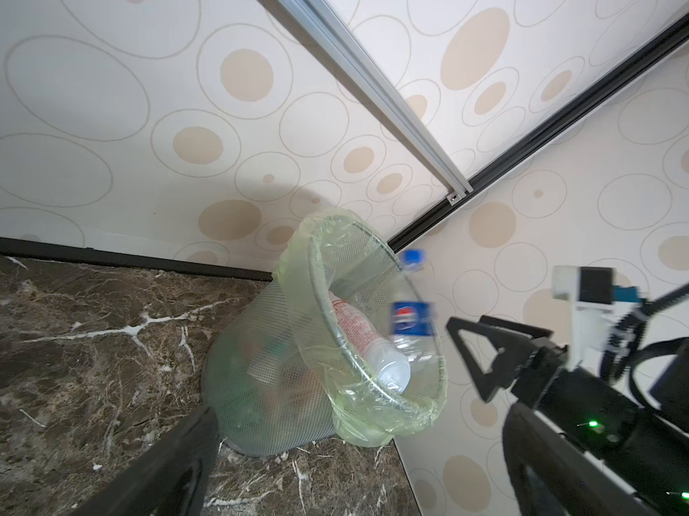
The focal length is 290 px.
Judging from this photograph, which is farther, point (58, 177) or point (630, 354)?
point (58, 177)

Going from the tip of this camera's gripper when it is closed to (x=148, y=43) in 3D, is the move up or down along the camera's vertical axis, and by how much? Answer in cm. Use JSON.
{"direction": "up", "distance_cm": 24.3}

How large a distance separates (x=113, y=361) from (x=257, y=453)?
0.733ft

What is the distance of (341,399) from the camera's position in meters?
0.289

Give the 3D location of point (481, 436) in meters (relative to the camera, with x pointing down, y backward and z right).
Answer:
(0.375, -0.633, 0.310)

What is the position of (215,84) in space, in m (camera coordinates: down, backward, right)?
(-0.184, -0.335, -0.144)

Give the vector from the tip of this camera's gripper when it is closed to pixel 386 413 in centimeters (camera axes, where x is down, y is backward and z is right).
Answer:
(9.1, -18.5, 3.8)

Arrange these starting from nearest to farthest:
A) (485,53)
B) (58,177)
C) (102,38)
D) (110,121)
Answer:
(102,38), (110,121), (58,177), (485,53)

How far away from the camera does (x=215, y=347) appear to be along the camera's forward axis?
0.443 metres

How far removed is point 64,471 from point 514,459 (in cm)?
42.3

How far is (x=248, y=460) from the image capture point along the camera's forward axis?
431 millimetres

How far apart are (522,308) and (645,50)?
519 millimetres

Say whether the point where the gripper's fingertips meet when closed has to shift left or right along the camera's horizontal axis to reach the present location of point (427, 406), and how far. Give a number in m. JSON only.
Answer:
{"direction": "right", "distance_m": 0.085}

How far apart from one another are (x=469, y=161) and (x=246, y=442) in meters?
0.648

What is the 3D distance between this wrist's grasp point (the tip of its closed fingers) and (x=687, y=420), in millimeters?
264

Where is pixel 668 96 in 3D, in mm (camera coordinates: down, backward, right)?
(-284, -513, 612)

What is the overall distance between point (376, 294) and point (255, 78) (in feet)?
1.136

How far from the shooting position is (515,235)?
0.643 m

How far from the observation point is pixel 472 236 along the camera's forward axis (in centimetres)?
70.1

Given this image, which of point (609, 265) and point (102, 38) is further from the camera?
point (609, 265)

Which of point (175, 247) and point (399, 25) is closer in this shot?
point (399, 25)

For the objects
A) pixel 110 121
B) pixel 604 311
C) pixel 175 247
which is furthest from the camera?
pixel 175 247

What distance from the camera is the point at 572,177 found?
0.589 m

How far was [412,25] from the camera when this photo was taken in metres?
0.347

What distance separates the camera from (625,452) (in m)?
0.210

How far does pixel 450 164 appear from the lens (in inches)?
21.96

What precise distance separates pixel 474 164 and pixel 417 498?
766mm
